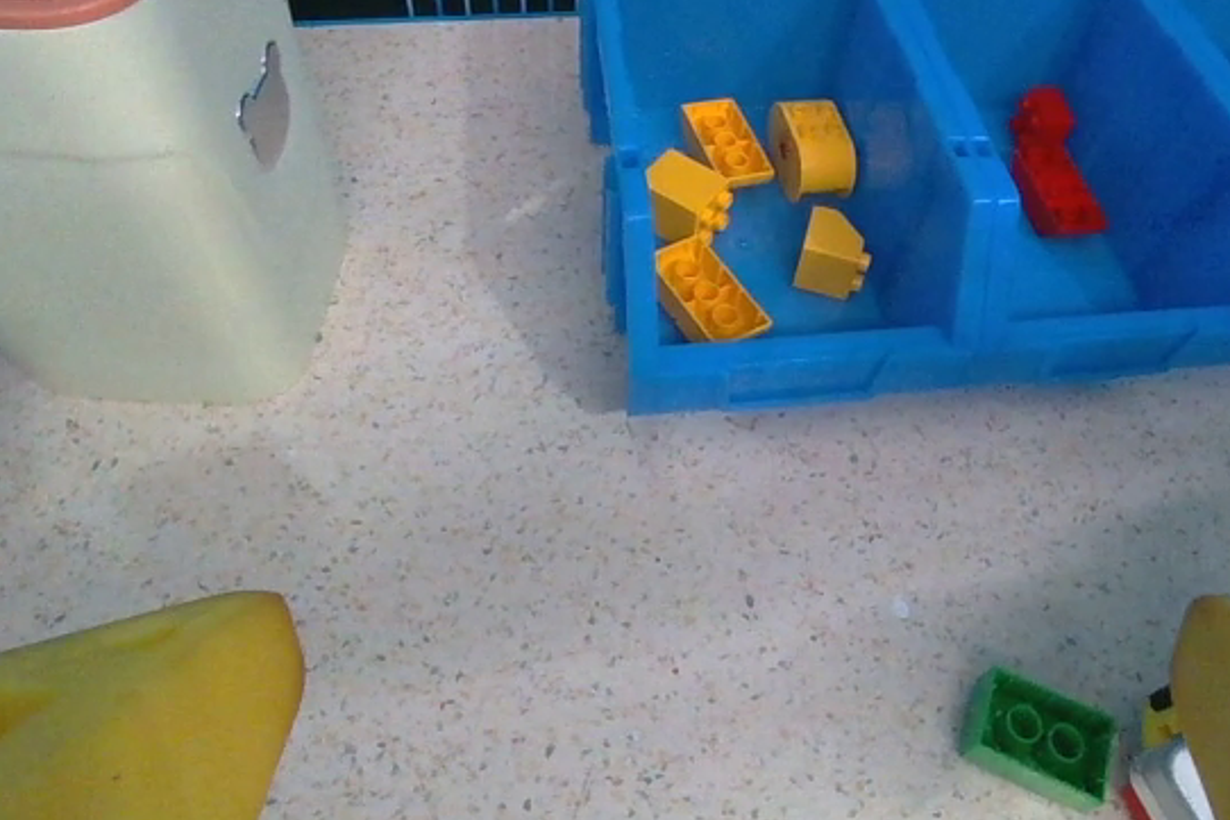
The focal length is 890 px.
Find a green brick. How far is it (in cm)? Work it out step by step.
Position in the image: (1040, 739)
Edge pixels: (1022, 784), (1060, 696)
Apparent span = sqrt((1060 - 1022)^2 + (784 - 696)^2) = 96 px
Actual span: about 3.5 cm
Depth = focal length * actual span / apparent span = 890 * 3.5 / 96 = 32.4 cm
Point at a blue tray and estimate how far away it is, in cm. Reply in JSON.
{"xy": [1190, 53], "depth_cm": 44.3}
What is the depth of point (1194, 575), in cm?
39.2
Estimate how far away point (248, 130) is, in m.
0.317
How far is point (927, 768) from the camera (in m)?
0.330
